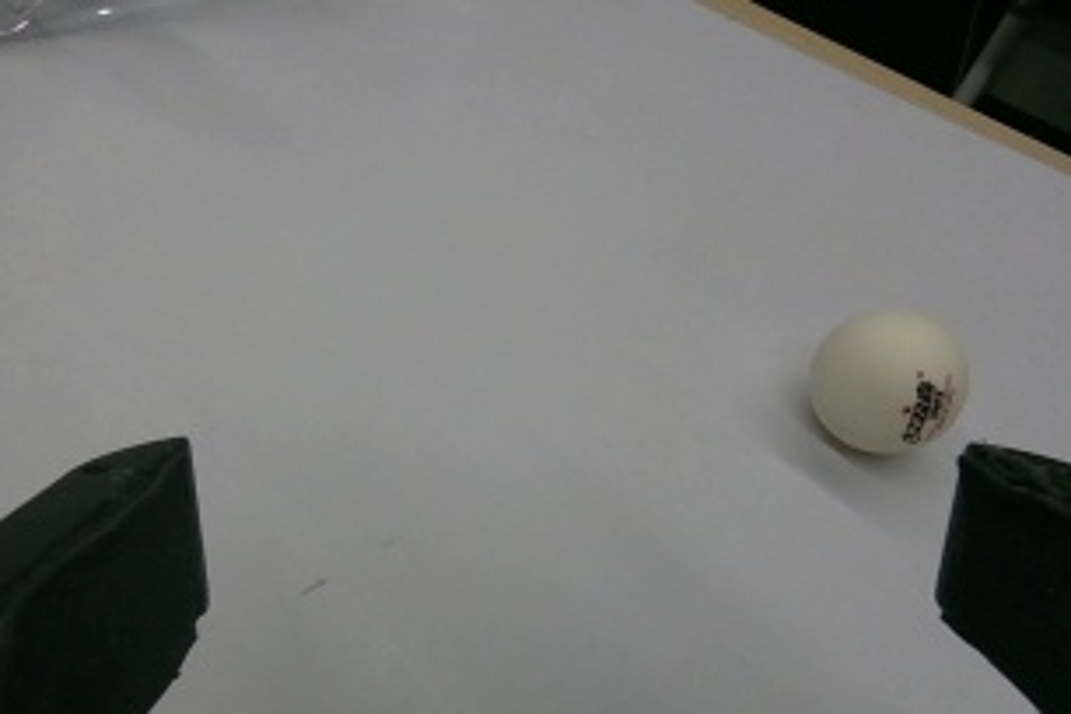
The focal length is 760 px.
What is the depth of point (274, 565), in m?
0.166
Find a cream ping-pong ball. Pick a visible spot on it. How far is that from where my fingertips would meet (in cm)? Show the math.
Where the fingertips would meet: pixel (566, 463), depth ≈ 11.2 cm
Cream ping-pong ball: pixel (890, 372), depth ≈ 19.4 cm
Forward = object depth − fingertip depth = 19.4 − 11.2 = 8.2 cm
Right of the fingertips ≈ 8.9 cm
Down from the fingertips ≈ -1.8 cm
Distance = √(forward² + right² + down²) = √(8.2² + 8.9² + (-1.8)²) = 12.2 cm
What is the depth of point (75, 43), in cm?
29.2
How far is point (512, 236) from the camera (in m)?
0.256
